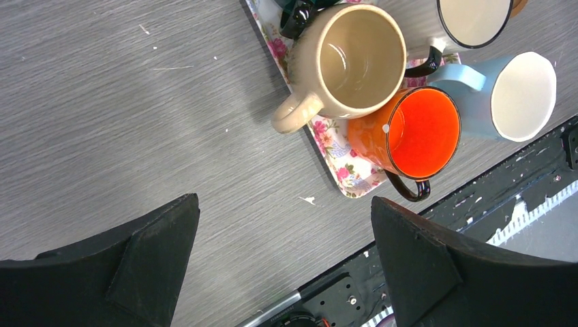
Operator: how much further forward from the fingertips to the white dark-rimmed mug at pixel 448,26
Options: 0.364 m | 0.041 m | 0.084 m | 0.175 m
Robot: 0.175 m
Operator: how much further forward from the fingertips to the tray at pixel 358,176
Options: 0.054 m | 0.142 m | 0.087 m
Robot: 0.142 m
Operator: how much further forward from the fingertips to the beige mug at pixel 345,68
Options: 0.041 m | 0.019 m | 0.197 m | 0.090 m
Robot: 0.197 m
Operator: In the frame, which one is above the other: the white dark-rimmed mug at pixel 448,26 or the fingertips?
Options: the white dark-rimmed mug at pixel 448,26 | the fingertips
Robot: the white dark-rimmed mug at pixel 448,26
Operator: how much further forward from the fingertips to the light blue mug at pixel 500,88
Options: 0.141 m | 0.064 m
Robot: 0.141 m
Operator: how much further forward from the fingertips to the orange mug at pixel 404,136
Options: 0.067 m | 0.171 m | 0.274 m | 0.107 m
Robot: 0.171 m
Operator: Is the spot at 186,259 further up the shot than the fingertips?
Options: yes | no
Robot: no
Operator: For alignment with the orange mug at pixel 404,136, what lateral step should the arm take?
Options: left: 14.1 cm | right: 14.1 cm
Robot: right: 14.1 cm
